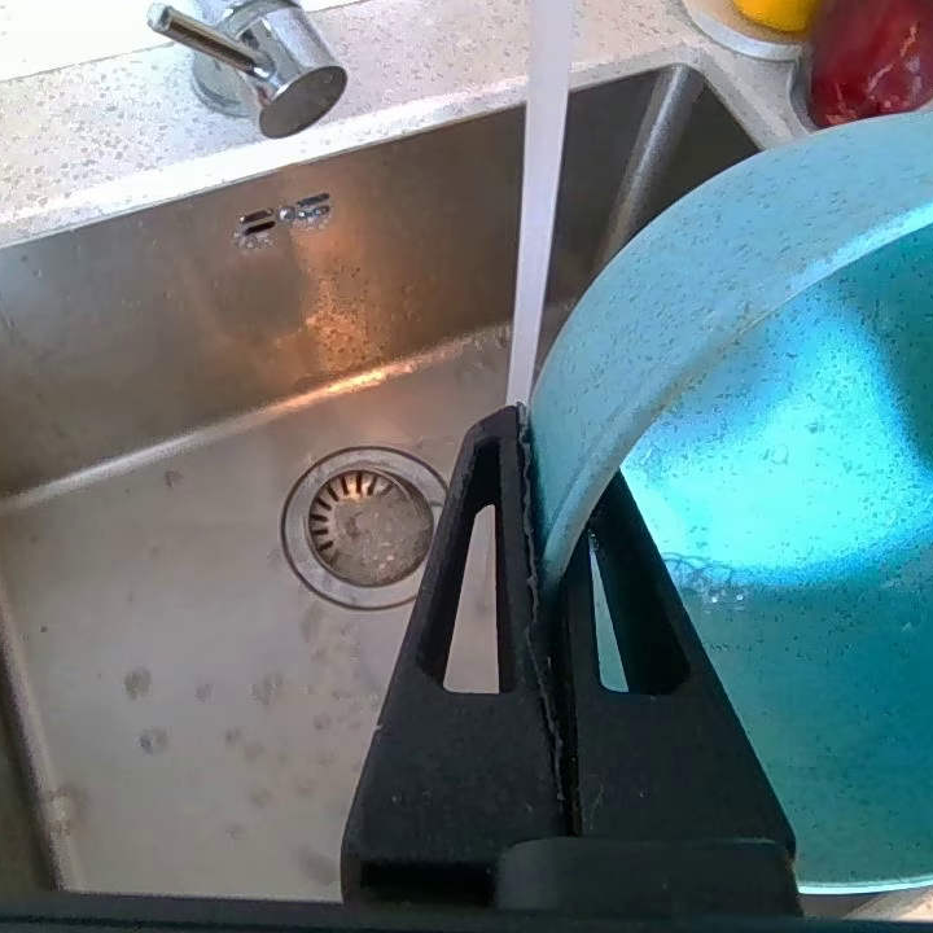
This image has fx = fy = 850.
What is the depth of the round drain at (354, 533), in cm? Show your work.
Real span ≈ 11.2 cm
Edges: (335, 602), (379, 449)
Span in pixels = √((379 − 335)² + (602 − 449)²) = 159 px
Distance = focal length × real span / span in pixels = 850 × 11.2 / 159 = 59.9 cm
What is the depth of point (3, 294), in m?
0.417
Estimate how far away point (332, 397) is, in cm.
60.6
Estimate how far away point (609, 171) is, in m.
0.538
